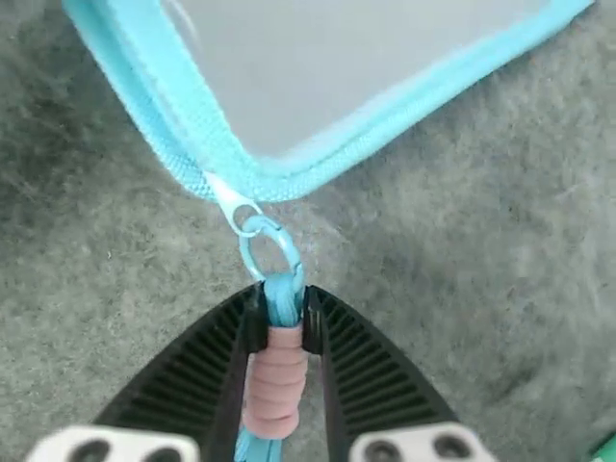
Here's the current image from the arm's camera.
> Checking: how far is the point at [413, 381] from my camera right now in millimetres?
About 93 millimeters.
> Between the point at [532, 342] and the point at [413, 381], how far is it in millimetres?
About 148 millimeters.
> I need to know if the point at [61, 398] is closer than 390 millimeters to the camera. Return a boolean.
True
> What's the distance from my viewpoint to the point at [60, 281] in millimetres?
About 188 millimeters.
